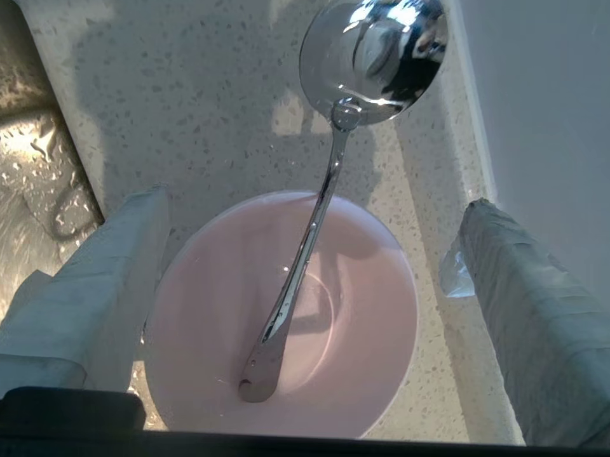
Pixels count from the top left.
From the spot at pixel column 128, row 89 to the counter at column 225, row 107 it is 4 centimetres.
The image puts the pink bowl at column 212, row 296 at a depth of 19 centimetres.
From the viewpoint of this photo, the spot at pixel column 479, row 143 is 20 centimetres away.
